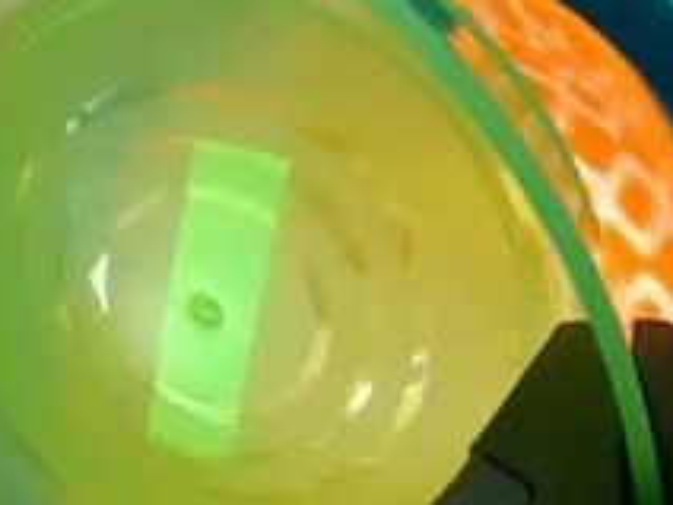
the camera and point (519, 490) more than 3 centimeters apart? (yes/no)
Yes.
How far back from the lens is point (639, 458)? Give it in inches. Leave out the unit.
3.0
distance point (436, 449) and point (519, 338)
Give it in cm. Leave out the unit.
1.9
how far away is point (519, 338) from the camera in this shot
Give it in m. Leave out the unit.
0.125
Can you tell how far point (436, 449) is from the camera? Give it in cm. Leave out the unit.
13.2
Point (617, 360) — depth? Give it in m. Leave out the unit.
0.088
